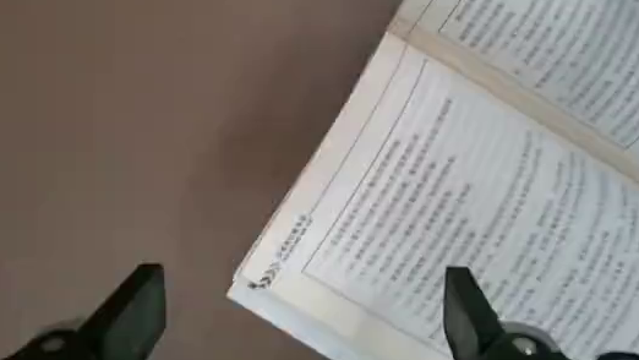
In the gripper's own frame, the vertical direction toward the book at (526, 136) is up.
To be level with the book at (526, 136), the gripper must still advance 0.087 meters.
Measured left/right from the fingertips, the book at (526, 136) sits 0.104 meters to the right.
